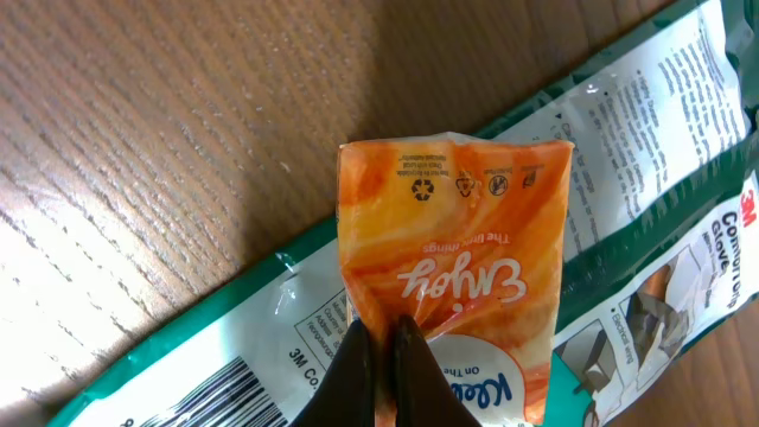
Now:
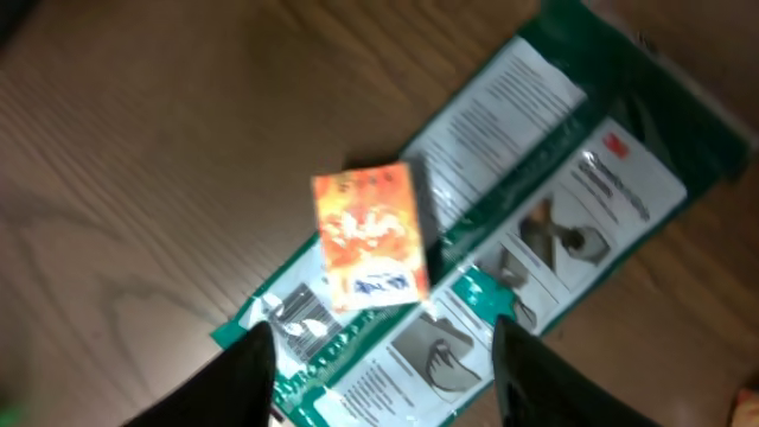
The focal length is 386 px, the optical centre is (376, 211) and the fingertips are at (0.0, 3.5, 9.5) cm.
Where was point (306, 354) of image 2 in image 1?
out of view
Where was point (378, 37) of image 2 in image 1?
out of view
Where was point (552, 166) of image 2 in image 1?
[692, 221]
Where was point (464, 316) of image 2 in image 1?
out of view
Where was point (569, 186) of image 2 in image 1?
[696, 253]
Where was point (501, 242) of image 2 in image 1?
[601, 322]
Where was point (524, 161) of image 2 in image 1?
[666, 203]
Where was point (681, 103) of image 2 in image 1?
out of view
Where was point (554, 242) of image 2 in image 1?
[657, 329]
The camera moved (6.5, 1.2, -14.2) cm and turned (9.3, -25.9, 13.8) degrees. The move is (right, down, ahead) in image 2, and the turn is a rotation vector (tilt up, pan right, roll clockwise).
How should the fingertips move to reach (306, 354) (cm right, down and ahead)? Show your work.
Same point in image 1: out of view, so can't triangulate
Depth ≈ 22.9 cm
Right of the camera = (x - centre x) * depth / focal length = (306 - 376) * 22.9 / 386 = -4.2 cm
Down from the camera = (y - centre y) * depth / focal length = (354 - 211) * 22.9 / 386 = 8.5 cm
From the fingertips = (right, down, depth) - fingertips = (-4.2, 8.5, 22.9) - (0.0, 3.5, 9.5) = (-4.2, 5.0, 13.4) cm
Between the fingers? no
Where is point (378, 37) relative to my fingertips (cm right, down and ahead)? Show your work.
Same point in image 1: out of view, so can't triangulate
Depth ≈ 24.1 cm
Right of the camera ≈ 0.2 cm
Down from the camera ≈ -11.0 cm
From the fingertips = (right, down, depth) - fingertips = (0.2, -11.0, 24.1) - (0.0, 3.5, 9.5) = (0.2, -14.5, 14.6) cm
Between the fingers? no
